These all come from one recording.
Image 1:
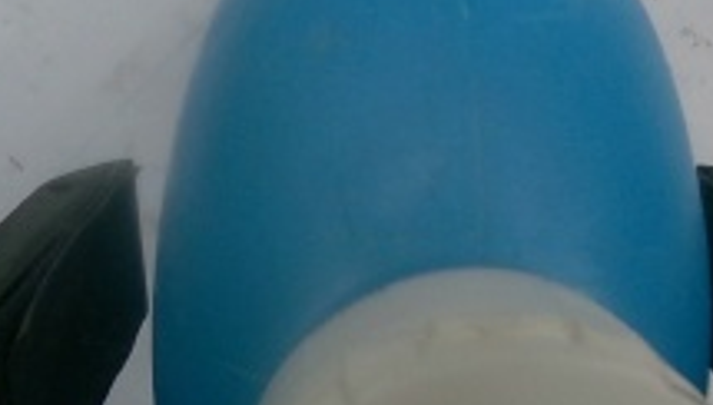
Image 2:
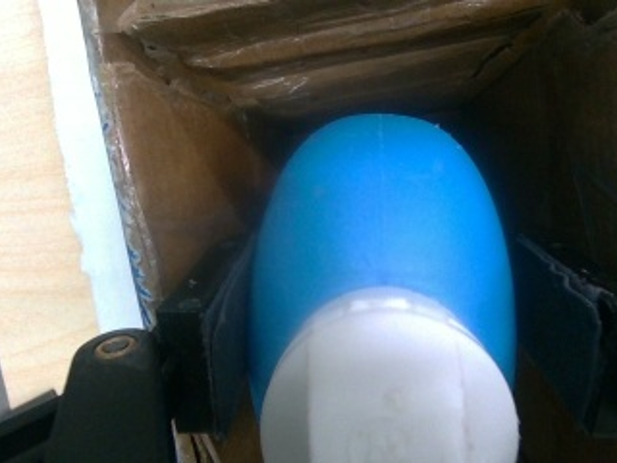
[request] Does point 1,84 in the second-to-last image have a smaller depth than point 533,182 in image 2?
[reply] no
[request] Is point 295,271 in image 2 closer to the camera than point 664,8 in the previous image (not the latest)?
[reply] yes
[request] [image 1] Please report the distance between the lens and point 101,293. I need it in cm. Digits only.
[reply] 9.0
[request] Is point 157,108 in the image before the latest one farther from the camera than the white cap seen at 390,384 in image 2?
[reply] yes
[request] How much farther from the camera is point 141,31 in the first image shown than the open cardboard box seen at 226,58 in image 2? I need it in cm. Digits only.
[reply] 10.3
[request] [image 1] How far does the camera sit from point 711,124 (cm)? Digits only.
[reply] 22.9
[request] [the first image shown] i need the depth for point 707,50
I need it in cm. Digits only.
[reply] 22.3
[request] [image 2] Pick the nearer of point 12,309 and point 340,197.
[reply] point 340,197
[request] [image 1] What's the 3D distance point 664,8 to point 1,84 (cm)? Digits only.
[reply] 20.4
